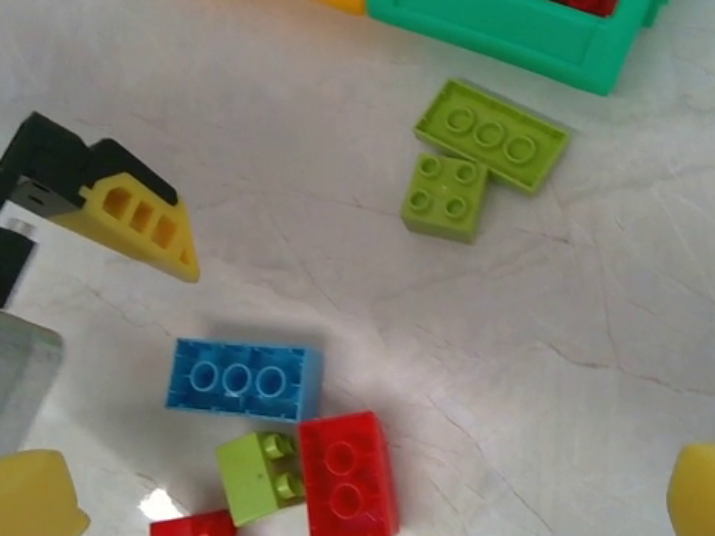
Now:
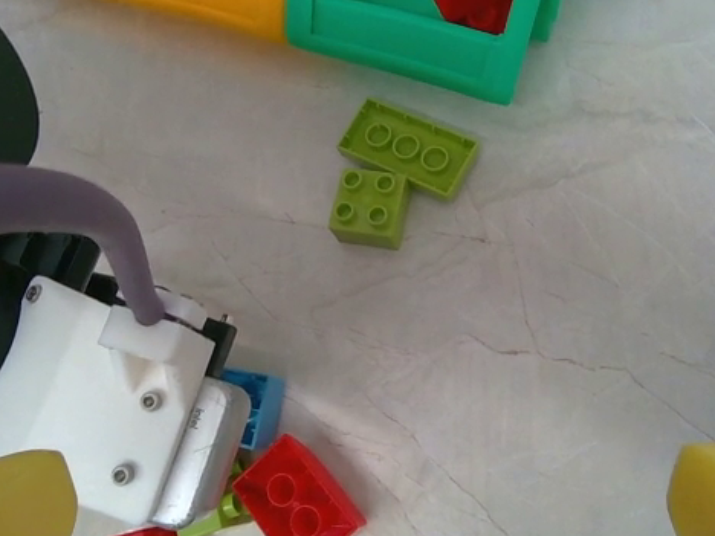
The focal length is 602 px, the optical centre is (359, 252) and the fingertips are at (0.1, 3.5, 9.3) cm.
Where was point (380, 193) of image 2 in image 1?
[459, 183]
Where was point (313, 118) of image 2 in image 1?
[389, 97]
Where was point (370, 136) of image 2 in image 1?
[450, 120]
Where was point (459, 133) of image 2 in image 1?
[547, 123]
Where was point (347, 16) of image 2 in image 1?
out of view
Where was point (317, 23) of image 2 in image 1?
out of view
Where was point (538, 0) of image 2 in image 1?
out of view
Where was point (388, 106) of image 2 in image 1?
[471, 88]
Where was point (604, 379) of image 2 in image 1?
[692, 403]
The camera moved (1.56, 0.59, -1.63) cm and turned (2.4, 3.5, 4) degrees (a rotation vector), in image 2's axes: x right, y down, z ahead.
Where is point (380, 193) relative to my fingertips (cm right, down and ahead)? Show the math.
In image 1: (459, 183)
Lens distortion: small
Without the rotation = (459, 183) rotated by (-2.4, -3.5, -4) degrees = (417, 203)
Shift in x = 417 - 380 = 37 px
Pixels from centre = 417 - 359 = 58 px
Depth = (focal length * move right - pixels from centre * move ahead) / shift = (602 * 1.56 - 58 * (-1.63)) / 37 = (939.12 - (-94.54)) / 37 = 1033.66 / 37 = 27.9 cm
Right of the camera = (x - centre x) * depth / focal length = (380 - 359) * 27.9 / 602 = 1.0 cm
Down from the camera = (y - centre y) * depth / focal length = (193 - 252) * 27.9 / 602 = -2.7 cm
From the fingertips = (right, down, depth) - fingertips = (1.0, -2.7, 27.9) - (0.1, 3.5, 9.3) = (0.9, -6.2, 18.6) cm
Between the fingers? no
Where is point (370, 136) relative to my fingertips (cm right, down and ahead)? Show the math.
In image 1: (450, 120)
Lens distortion: small
Without the rotation = (450, 120) rotated by (-2.4, -3.5, -4) degrees = (404, 142)
Shift in x = 404 - 370 = 34 px
Pixels from centre = 404 - 359 = 45 px
Depth = (focal length * move right - pixels from centre * move ahead) / shift = (602 * 1.56 - 45 * (-1.63)) / 34 = (939.12 - (-73.35)) / 34 = 1012.47 / 34 = 29.8 cm
Right of the camera = (x - centre x) * depth / focal length = (370 - 359) * 29.8 / 602 = 0.5 cm
Down from the camera = (y - centre y) * depth / focal length = (136 - 252) * 29.8 / 602 = -5.7 cm
From the fingertips = (right, down, depth) - fingertips = (0.5, -5.7, 29.8) - (0.1, 3.5, 9.3) = (0.4, -9.2, 20.5) cm
Between the fingers? no
